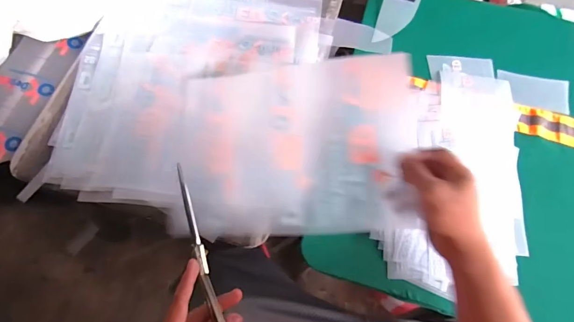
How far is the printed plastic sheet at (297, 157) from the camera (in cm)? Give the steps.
Edge pixels: (179, 145), (416, 145)
Real size ~ 32.5 cm
Apparent size = 416 - 179 = 237 px
Focal length ~ 350 px
Depth = focal length * real size / apparent size = 350 * 32.5 / 237 = 48.0 cm
